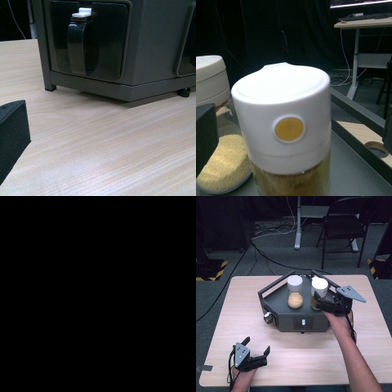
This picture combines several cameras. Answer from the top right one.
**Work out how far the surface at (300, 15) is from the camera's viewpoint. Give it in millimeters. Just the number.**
2065

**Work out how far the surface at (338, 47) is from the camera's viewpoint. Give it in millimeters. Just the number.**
2148

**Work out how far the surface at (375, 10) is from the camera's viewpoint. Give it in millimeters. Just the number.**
1763

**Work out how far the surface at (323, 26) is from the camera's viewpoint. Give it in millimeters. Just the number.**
2080

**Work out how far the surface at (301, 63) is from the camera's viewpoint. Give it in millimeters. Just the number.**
2262

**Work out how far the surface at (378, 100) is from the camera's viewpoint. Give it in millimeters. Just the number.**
1735

